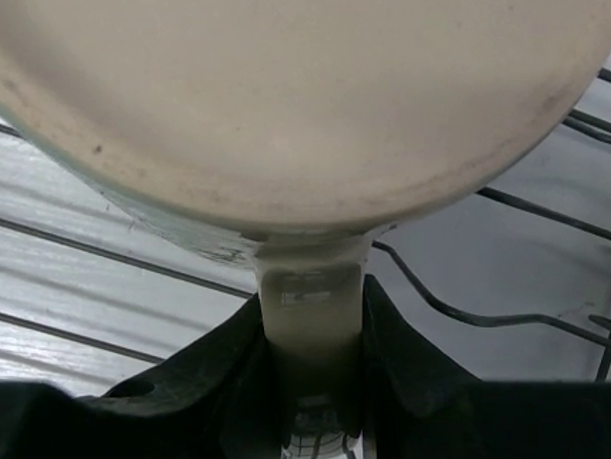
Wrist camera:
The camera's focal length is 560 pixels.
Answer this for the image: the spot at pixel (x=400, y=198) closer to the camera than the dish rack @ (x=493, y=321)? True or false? True
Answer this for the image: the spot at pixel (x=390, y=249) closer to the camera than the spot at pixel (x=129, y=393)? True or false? False
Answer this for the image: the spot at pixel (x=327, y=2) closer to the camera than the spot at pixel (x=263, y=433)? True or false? True
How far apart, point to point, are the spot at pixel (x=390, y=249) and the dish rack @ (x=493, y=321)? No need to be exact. 52 millimetres
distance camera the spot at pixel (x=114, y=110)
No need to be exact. 73 millimetres
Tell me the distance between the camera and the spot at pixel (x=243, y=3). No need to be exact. 76 millimetres
